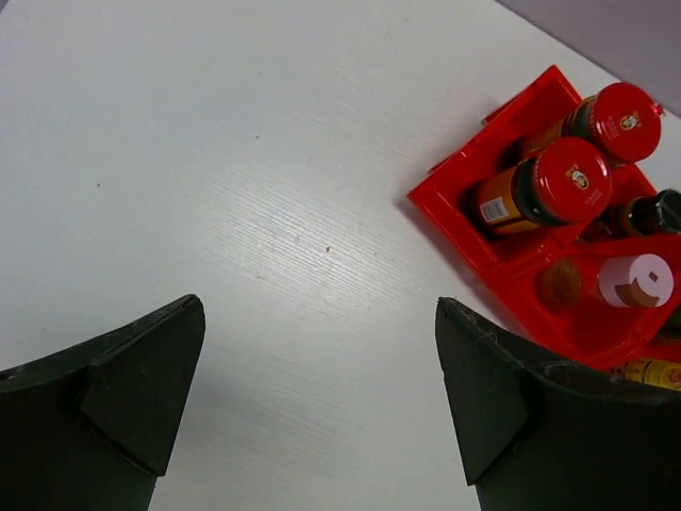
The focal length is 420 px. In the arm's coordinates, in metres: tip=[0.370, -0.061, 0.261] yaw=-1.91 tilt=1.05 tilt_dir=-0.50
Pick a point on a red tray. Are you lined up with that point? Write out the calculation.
Red tray: pixel (452, 217)
Where the gripper would land, going straight down: (259, 313)
Offset right in the image ≈ 0.173 m
Offset up in the image ≈ 0.090 m
Image right, in the arm's axes = (cos(yaw), sin(yaw)) = (cos(-1.91), sin(-1.91)) = (-0.333, -0.943)
Image up, in the arm's axes = (-sin(yaw), cos(yaw)) = (0.943, -0.333)
Move = offset right × image right + offset up × image up = 0.173 × (-0.333, -0.943) + 0.090 × (0.943, -0.333) = (0.027, -0.193) m
New position = tip + move = (0.370, -0.061) + (0.027, -0.193) = (0.397, -0.254) m
Distance to move = √(0.027² + (-0.193)²) = 0.195 m
Lined up (within 0.02 m)? 0.195 ≥ 0.02, so no
